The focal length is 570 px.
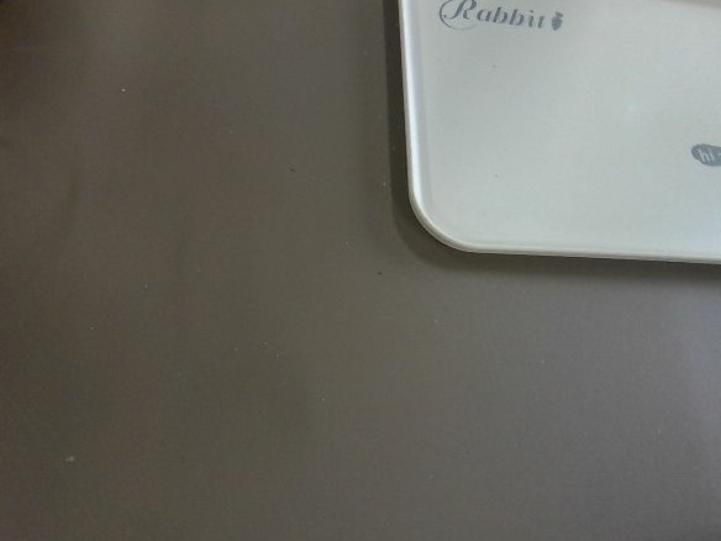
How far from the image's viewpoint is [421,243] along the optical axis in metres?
0.305

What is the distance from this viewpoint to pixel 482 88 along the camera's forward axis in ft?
1.145

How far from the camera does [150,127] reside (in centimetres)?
30.3

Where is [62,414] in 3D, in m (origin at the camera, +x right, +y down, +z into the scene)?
(-0.127, 0.061, 0.246)

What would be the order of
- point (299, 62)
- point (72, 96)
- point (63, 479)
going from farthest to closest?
point (299, 62) → point (72, 96) → point (63, 479)

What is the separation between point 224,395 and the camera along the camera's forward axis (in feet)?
0.853

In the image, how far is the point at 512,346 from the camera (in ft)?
0.958

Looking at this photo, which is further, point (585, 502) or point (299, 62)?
point (299, 62)

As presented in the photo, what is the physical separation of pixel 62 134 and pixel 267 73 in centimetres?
11.3

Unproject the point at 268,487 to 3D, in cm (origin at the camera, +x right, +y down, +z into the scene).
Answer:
(-4.0, 9.4, 24.9)

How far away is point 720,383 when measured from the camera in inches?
11.99

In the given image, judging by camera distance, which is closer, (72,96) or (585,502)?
(585,502)

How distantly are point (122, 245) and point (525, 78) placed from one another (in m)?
0.256

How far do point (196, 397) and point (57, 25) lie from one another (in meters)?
0.221

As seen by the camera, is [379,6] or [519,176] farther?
[379,6]

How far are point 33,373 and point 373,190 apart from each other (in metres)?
0.183

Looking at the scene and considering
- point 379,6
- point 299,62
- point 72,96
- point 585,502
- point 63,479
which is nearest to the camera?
point 63,479

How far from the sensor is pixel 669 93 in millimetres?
375

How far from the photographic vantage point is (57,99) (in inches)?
11.79

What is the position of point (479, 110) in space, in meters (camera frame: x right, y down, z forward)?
(0.071, -0.096, 0.343)

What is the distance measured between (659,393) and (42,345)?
0.300 meters

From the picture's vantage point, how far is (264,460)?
253 mm

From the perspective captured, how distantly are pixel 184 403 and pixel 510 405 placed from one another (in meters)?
0.153
